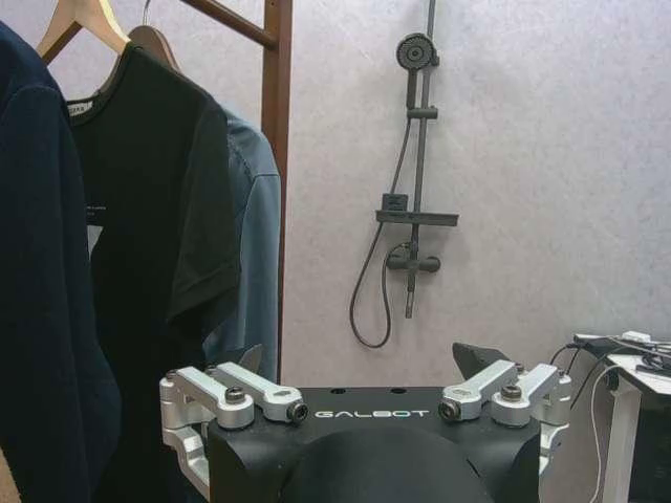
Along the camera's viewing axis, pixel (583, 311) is 144 cm out.
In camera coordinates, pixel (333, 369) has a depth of 163 cm.
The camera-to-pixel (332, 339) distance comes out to 162 cm.
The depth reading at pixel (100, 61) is 169 cm.
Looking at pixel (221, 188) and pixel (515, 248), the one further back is pixel (515, 248).
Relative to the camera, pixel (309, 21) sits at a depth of 153 cm.
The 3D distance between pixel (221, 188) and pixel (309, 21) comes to 140 cm.
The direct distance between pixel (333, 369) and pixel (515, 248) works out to 82 cm.
